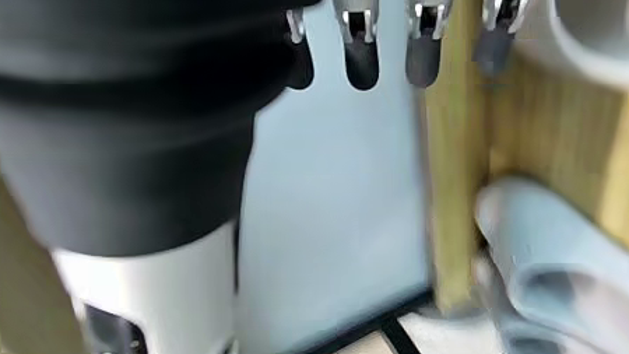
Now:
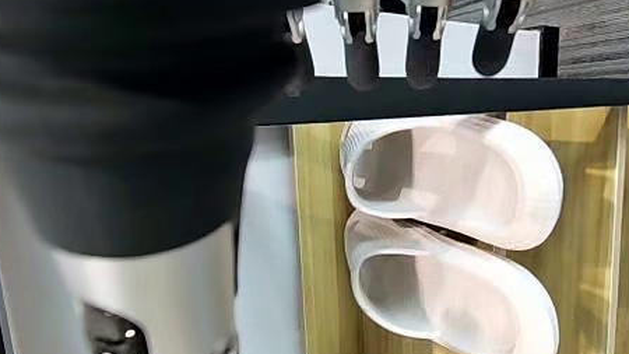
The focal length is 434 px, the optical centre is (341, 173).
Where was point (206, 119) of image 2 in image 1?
on the gripper
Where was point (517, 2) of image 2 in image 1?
on the gripper
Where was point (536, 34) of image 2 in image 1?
out of view
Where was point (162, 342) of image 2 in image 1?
on the gripper
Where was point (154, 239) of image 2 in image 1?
on the gripper
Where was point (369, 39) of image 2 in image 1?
on the gripper
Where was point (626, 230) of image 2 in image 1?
out of view
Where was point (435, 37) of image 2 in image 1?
on the gripper
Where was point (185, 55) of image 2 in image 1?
on the gripper
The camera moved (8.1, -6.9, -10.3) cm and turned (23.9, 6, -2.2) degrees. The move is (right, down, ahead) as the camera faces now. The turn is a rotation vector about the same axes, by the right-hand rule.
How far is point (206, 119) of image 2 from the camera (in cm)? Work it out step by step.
Same point in image 1: it moves with the camera, so can't triangulate
Estimated depth: about 5.3 cm
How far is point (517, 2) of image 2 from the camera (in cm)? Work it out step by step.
Same point in image 1: it moves with the camera, so can't triangulate
Estimated depth: about 14.0 cm
